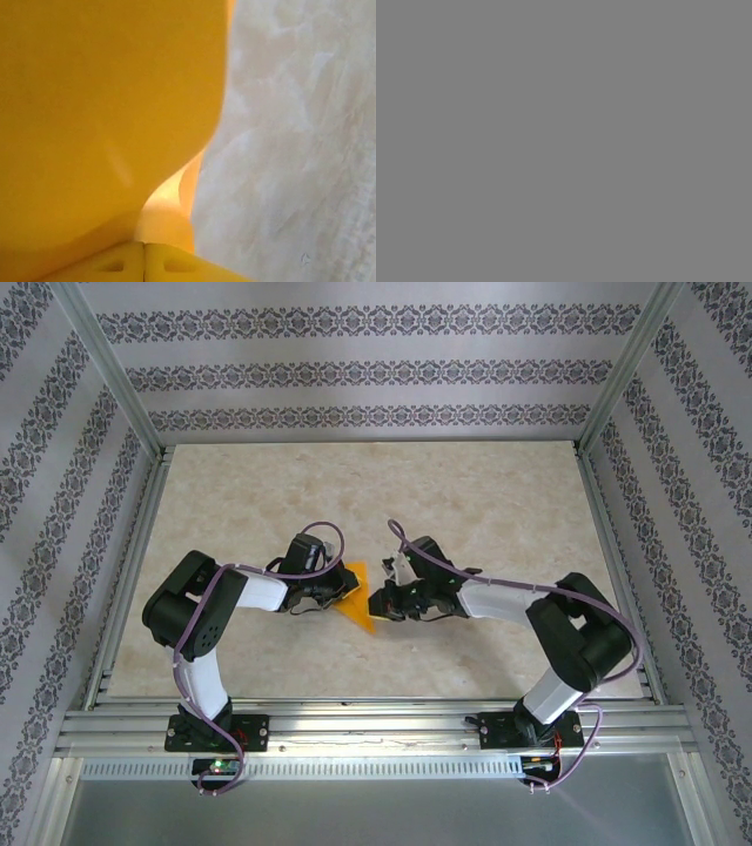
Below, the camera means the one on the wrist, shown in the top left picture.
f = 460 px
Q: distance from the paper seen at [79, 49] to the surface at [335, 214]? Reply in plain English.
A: Around 216 millimetres, point to point.
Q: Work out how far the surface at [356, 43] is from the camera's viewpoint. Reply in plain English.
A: 193 millimetres from the camera.
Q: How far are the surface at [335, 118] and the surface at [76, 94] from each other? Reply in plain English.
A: Roughly 154 millimetres in a straight line.
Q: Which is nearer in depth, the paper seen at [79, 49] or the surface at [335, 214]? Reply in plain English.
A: The paper seen at [79, 49], it seems.
